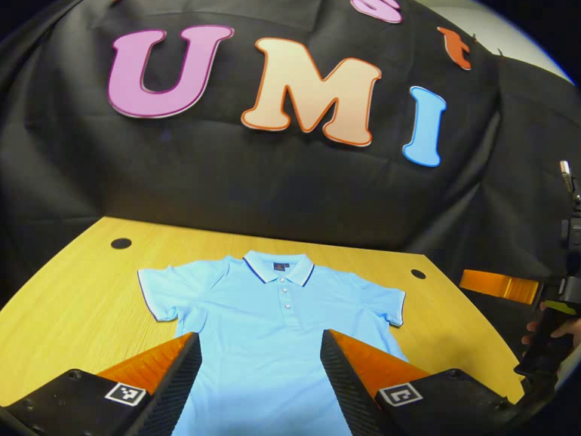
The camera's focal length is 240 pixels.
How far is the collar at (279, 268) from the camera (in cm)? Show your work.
Actual span ≈ 14.6 cm
Endpoints: (249, 266), (311, 271)
Span in the image = √((311 − 249)² + (271 − 266)²) = 62 px
Distance = focal length × actual span / span in the image = 240 × 14.6 / 62 = 56.5 cm
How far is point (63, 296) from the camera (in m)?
0.30
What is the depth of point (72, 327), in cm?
25.7
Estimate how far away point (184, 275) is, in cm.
45.7
